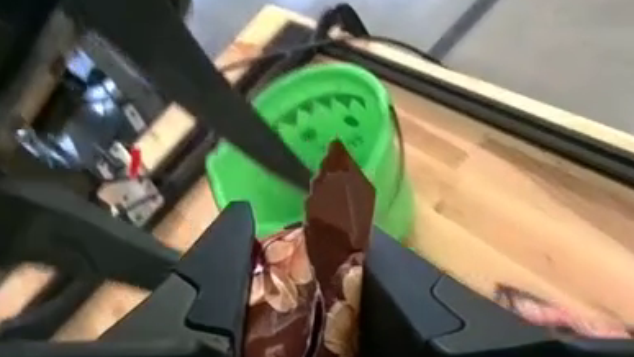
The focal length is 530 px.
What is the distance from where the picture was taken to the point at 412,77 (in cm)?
59.6

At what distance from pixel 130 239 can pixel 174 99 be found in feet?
0.124

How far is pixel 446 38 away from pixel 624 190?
148.5 centimetres

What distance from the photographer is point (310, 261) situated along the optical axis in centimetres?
8.9

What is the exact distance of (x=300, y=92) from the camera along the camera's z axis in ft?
1.636

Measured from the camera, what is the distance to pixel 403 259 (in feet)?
0.276

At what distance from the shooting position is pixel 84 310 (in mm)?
664

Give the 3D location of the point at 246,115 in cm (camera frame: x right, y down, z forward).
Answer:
(-1.8, -1.6, 13.3)

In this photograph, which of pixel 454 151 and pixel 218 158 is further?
pixel 454 151

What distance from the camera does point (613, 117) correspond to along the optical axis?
4.546 feet

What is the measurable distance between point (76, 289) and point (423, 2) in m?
1.684

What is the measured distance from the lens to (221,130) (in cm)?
13.2

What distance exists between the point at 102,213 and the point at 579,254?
38.3 centimetres

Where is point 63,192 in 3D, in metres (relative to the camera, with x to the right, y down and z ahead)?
(-0.068, 0.004, 0.137)

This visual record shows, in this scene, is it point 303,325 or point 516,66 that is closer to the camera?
point 303,325

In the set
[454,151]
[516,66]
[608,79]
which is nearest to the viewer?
[454,151]

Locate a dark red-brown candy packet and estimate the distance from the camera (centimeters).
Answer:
(307,287), 8.7 centimeters

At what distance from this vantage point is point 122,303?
0.637 meters
